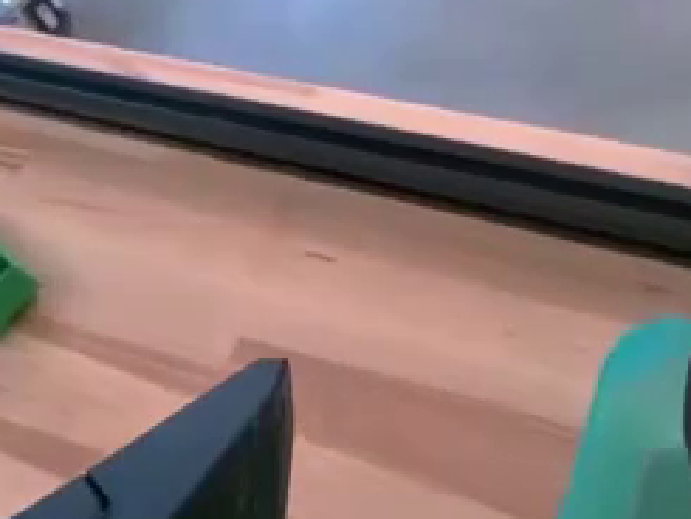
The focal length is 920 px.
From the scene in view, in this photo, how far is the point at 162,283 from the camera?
0.377 metres

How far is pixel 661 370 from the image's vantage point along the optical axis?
0.799 ft

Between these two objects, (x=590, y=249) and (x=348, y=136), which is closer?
(x=590, y=249)

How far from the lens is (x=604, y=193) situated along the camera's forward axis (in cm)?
31.7

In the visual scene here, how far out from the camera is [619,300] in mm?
309

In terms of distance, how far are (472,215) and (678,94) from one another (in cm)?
112.8

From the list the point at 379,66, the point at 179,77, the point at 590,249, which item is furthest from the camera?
the point at 379,66

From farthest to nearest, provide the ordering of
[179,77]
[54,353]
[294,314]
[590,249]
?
[179,77]
[54,353]
[294,314]
[590,249]

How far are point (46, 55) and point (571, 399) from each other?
30.2cm

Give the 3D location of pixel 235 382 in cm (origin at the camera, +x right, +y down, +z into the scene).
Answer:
(-1.2, 1.3, 10.0)

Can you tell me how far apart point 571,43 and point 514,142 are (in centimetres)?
120.1

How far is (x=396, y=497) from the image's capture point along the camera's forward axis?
30.2 cm

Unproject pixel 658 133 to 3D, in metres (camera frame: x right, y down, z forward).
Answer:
(0.466, -0.186, 1.323)

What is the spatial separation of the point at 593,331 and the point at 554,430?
3.7 cm

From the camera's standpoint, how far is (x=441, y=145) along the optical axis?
34.9 cm

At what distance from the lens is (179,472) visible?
0.076 metres

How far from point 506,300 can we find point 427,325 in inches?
1.17

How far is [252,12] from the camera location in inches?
68.74

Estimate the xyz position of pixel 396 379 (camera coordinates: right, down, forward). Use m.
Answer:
(0.019, 0.042, 0.323)

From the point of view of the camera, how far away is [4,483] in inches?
13.97

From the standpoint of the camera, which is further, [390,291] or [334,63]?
[334,63]

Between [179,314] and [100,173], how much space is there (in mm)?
91

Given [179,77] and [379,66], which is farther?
[379,66]
